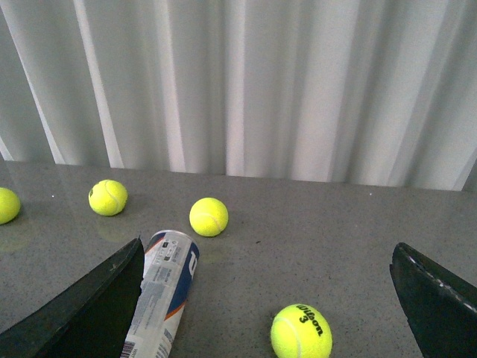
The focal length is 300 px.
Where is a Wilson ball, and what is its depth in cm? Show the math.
Pixel: (300, 331)
Endpoints: (270, 330), (331, 330)
Size in pixels = 331 − 270 = 61 px
True size ≈ 6.4 cm
Depth = focal length × true size ÷ size in pixels = 300 × 6.4 ÷ 61 = 31.5 cm
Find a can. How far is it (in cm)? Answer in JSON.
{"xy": [165, 291], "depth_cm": 33.6}
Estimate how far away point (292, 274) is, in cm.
45.1
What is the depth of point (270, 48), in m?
0.57
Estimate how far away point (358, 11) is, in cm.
52.3
